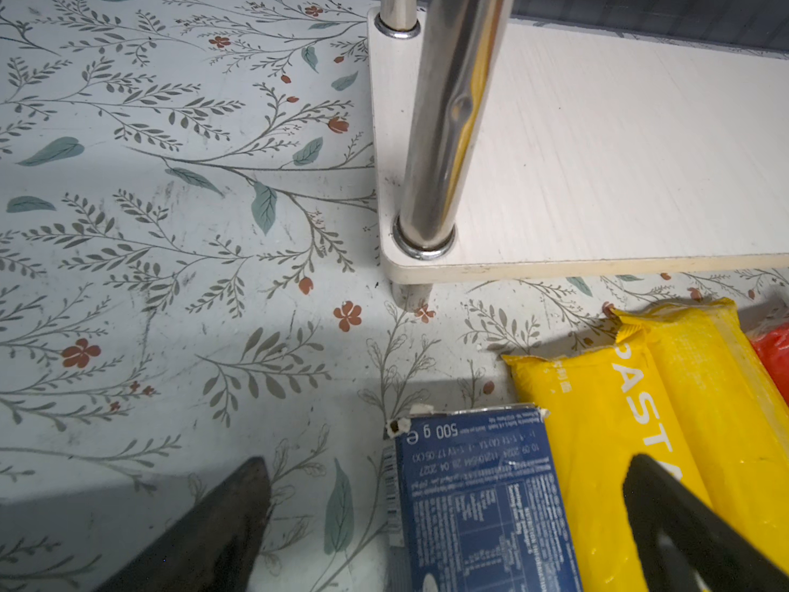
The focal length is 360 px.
In the picture, would the narrow dark-blue box at pixel (477, 512) be moved right or left to get to the yellow spaghetti bag at pixel (772, 489)?
A) left
B) right
Answer: B)
Would advancing the gripper 0.027 metres along its pointing direction leave the fingertips short of the point level with the yellow spaghetti bag at pixel (772, 489)?
A) Yes
B) No
Answer: A)
